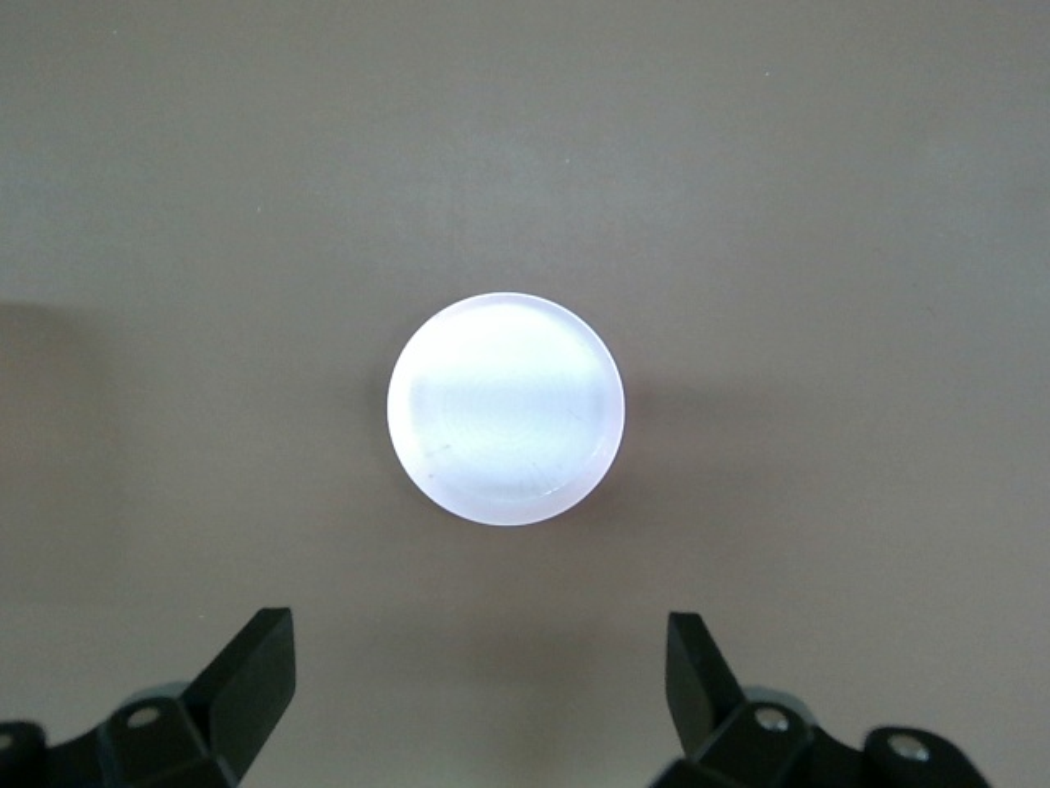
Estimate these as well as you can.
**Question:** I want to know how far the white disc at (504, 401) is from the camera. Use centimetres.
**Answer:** around 50.9 centimeters

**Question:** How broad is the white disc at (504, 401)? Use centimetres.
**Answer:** around 18.5 centimeters

